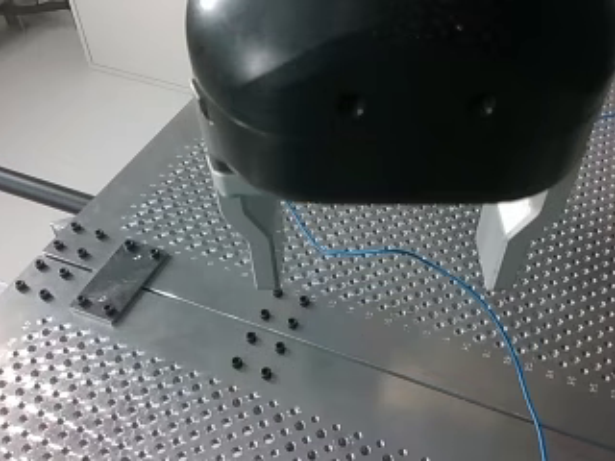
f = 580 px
- How far away does the surface at [56, 187] sit from the point where this was shot? Measure in millimeters.
- 749 mm
- How far away does the surface at [477, 266] sit from the point where this was shot? Measure in millimeters.
- 630 mm
- How far away does the surface at [250, 264] sit from the point where this was shot? Measure in millimeters.
- 631 mm
- How far away does the surface at [379, 425] sit from the point where this was shot? Measure in millimeters.
- 503 mm
